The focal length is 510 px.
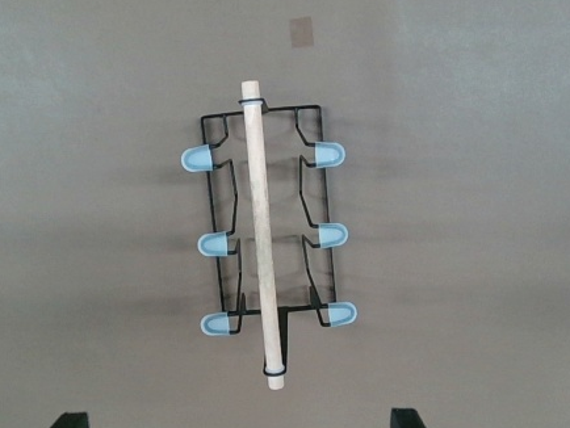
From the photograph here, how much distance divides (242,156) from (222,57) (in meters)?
0.11

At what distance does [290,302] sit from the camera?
590 millimetres

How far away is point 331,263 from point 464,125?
210 millimetres

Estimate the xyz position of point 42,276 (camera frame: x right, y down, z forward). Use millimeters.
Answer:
(-284, 73, 587)

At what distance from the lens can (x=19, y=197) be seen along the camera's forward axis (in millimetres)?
574

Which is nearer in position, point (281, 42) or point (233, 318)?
point (281, 42)

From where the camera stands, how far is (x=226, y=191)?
1.875 feet

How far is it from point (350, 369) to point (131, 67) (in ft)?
1.39

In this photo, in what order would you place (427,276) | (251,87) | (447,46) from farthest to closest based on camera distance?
(427,276) > (447,46) > (251,87)

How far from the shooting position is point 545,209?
1.876 feet

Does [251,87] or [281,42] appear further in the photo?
[281,42]

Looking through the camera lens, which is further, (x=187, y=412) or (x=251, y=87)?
(x=187, y=412)

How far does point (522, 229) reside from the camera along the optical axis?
57.5 centimetres

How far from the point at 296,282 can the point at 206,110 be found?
0.714 feet

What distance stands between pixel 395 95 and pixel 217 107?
19.4cm

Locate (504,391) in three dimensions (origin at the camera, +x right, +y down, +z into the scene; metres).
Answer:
(0.262, 0.212, 0.604)

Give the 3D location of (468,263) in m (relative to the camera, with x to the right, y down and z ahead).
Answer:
(0.208, 0.056, 0.581)

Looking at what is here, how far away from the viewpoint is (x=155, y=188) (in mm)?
571

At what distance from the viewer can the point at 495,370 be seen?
600 millimetres

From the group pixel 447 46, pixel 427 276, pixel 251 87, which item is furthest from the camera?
pixel 427 276

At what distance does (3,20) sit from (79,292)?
31.1 cm

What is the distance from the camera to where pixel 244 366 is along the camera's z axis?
60.2 cm

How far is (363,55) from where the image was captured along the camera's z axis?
54.9cm
